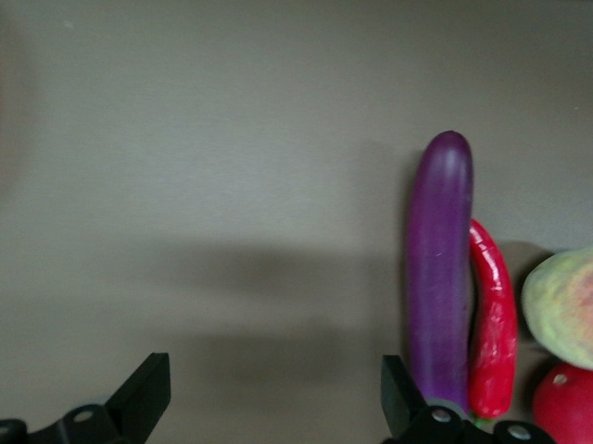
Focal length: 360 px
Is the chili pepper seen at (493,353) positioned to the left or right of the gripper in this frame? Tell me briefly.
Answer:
right
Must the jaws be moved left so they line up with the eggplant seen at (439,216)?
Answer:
nope
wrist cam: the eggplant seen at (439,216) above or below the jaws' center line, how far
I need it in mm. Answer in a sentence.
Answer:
Jog 63 mm up.
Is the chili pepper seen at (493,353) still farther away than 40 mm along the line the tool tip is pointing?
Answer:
yep
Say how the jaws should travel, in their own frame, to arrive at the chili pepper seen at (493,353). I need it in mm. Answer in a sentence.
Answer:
Move 145 mm right, 34 mm down and 80 mm forward.
